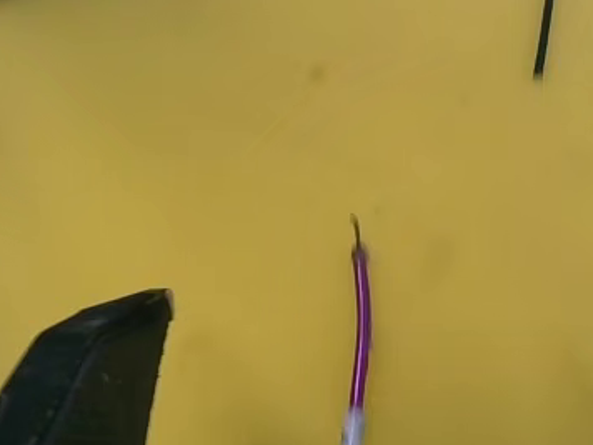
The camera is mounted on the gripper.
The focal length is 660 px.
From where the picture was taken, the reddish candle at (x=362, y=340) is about 0.159 metres away.
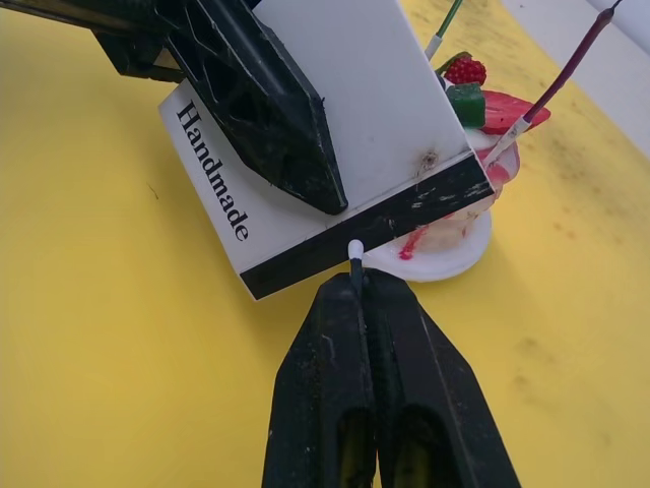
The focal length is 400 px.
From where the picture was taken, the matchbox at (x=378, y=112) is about 0.106 metres away.
